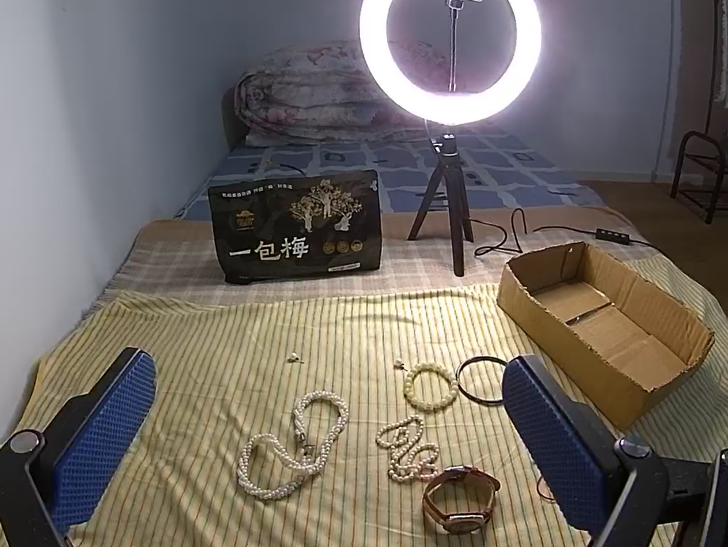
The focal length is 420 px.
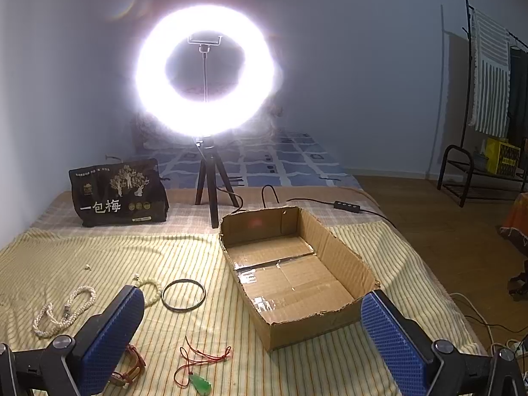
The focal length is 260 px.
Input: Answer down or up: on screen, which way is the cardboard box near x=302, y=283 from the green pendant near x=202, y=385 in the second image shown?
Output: up
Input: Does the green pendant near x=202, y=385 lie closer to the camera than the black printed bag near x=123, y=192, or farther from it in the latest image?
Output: closer
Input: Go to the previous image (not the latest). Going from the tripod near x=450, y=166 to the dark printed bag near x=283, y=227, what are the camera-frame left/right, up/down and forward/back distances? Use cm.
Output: 24.1 cm left, then 9.0 cm down, then 0.6 cm back
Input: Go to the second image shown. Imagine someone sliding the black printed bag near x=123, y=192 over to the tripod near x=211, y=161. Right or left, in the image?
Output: right
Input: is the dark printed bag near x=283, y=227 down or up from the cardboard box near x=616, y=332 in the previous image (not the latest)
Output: up
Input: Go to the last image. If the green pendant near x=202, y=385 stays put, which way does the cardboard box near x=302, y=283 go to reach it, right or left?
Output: left
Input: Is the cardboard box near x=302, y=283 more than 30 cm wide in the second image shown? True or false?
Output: false
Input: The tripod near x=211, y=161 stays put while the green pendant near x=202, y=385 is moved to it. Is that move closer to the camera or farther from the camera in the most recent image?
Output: farther
